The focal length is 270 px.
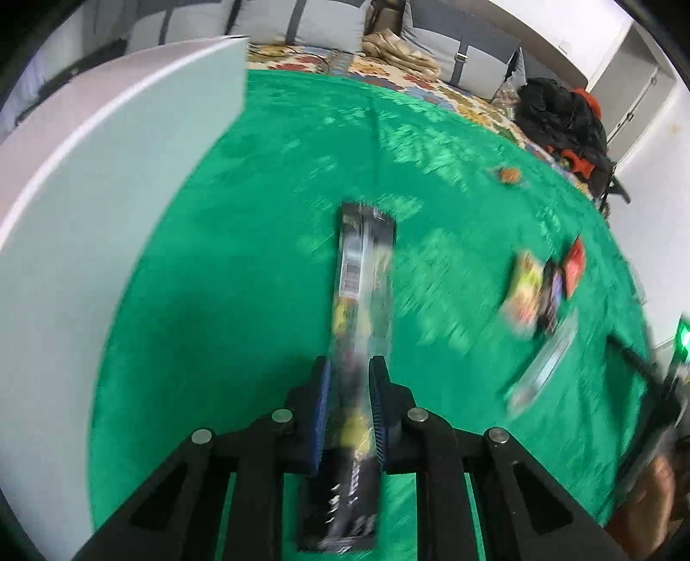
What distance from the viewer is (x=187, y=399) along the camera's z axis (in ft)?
0.384

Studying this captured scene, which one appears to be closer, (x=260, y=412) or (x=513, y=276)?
(x=260, y=412)

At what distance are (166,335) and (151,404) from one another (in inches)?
1.65

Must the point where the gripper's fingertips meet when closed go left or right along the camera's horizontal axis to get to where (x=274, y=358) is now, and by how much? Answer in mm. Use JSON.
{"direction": "left", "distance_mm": 40}

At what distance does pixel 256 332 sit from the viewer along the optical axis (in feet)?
0.472

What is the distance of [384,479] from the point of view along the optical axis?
0.121 meters

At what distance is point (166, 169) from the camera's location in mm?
158

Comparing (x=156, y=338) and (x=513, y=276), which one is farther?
(x=513, y=276)

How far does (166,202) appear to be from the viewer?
0.168m

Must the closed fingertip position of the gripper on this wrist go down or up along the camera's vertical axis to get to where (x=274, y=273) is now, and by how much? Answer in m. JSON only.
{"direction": "up", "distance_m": 0.049}

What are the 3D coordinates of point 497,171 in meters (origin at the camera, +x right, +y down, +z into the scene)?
(0.219, -0.181, 0.313)

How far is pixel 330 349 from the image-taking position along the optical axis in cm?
14.8

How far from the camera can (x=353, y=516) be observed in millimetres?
95

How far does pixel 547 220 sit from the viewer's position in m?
0.295

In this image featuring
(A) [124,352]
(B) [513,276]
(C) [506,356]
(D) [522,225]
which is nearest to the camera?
(A) [124,352]

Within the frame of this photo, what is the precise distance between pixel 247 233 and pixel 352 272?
7.8 cm

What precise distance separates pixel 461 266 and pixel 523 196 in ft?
0.742

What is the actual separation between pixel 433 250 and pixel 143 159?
230mm

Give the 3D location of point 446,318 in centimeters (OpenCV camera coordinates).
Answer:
(6.9, 1.6, 17.6)

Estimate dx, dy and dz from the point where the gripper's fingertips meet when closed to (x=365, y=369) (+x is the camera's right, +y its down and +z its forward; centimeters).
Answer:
(1.0, 0.6, 1.1)

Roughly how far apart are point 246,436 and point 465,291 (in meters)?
0.180

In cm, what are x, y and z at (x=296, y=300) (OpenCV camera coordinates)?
(-3.0, 0.3, 15.8)

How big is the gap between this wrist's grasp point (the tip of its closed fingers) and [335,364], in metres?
0.012

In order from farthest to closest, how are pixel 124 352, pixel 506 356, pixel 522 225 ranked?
pixel 522 225, pixel 506 356, pixel 124 352

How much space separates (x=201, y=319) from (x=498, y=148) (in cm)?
51.2

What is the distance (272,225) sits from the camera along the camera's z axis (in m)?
0.179
